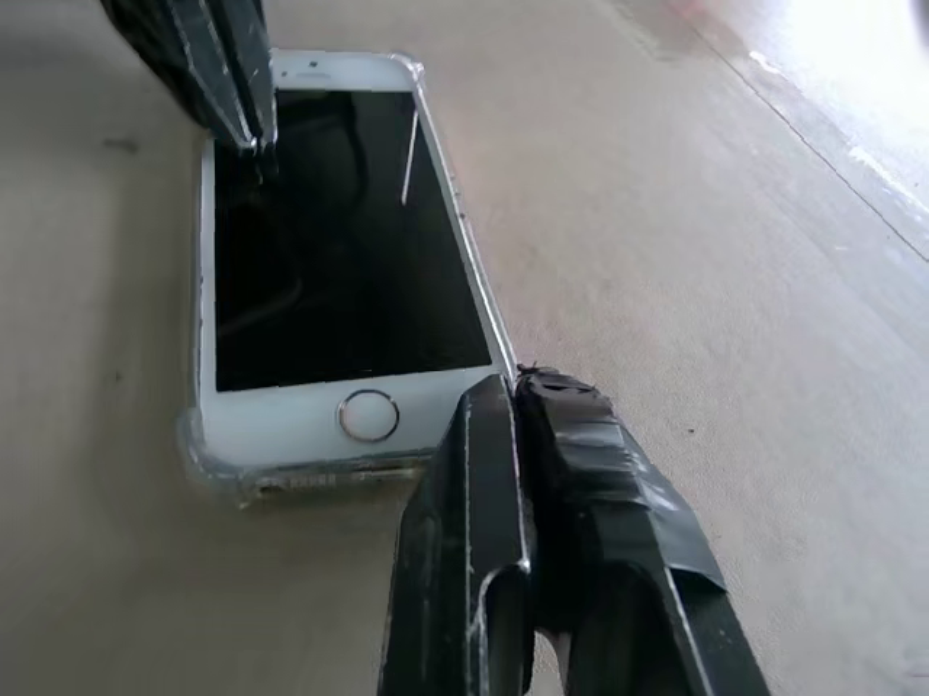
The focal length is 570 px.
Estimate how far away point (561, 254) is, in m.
0.14
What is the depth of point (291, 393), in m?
0.10
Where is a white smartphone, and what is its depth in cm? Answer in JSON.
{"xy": [311, 370], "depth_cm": 9.9}
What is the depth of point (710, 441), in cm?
11.7
